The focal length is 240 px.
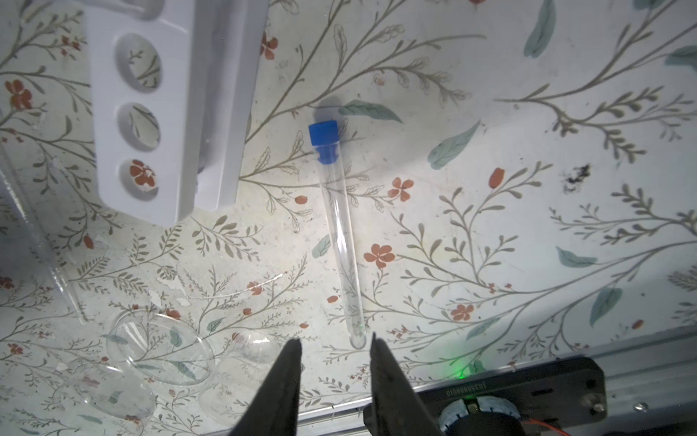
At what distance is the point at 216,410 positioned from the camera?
0.845 ft

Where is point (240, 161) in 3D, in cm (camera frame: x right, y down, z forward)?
(-5.7, -2.9, 14.7)

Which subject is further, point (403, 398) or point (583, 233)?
point (583, 233)

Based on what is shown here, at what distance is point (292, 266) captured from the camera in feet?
0.58

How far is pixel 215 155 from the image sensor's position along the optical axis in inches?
5.37

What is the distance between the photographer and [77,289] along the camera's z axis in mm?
203

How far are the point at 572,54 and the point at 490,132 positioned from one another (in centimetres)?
4.4

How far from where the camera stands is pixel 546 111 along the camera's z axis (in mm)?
126

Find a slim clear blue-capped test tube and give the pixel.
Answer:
[341,233]

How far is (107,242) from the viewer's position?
7.14 inches

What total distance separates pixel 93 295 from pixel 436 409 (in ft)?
1.01

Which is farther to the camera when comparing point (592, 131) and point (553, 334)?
point (553, 334)

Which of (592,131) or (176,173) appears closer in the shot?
(176,173)

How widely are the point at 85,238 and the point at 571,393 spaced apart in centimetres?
39.2

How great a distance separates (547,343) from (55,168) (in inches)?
14.52

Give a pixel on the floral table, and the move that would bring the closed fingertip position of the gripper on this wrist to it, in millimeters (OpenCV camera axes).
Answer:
(528, 226), offset (121, -43, 57)

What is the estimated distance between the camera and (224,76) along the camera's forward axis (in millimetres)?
119

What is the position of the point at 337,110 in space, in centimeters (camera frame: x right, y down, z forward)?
(0.1, -5.2, 13.4)

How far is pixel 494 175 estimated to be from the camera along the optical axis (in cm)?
14.1
